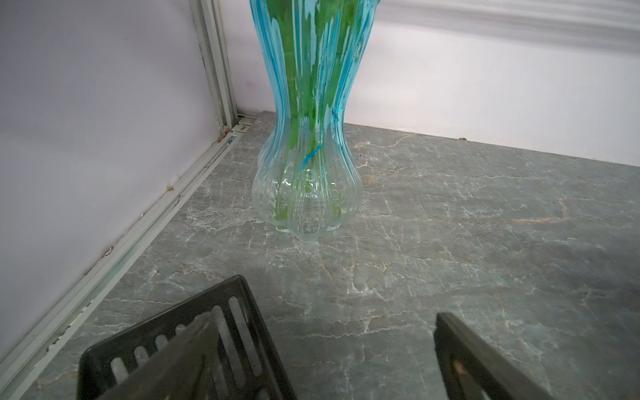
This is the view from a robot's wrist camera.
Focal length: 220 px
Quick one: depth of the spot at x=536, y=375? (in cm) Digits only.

16.9

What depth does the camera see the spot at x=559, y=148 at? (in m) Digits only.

0.411

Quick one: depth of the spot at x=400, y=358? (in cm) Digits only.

17.1

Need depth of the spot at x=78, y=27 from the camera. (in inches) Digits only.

8.4

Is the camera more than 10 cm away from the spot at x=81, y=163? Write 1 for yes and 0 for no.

1

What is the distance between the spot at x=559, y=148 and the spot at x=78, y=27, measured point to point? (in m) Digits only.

0.700

